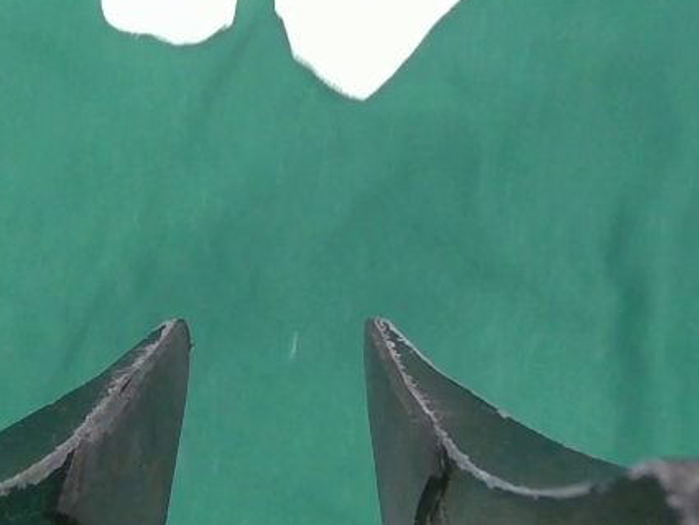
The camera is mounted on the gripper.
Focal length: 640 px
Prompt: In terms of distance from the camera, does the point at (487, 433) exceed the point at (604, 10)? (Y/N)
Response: N.

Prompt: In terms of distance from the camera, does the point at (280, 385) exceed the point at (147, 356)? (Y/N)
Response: Y.

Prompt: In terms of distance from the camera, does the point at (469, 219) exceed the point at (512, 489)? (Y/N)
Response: Y.

